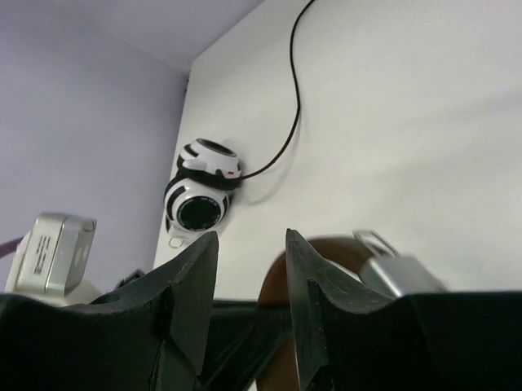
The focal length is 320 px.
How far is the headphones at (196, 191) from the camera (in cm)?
48.5
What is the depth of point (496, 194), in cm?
24.6
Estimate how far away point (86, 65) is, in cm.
71.7
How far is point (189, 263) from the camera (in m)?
0.10
